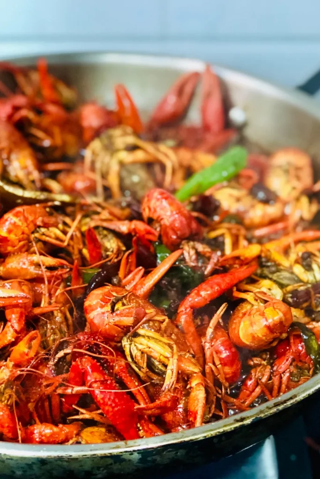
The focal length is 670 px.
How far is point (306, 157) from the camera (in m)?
0.420
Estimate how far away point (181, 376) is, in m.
0.291
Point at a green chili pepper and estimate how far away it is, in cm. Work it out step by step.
Location: (214, 173)
Edge pixels: (177, 198), (246, 152)
Span in pixels = √((246 − 177)² + (198 − 152)²) = 83 px
Actual span ≈ 5.0 cm
Distance from the camera = focal length × actual span / span in pixels = 670 × 5.0 / 83 = 40.4 cm
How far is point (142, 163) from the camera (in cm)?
42.6
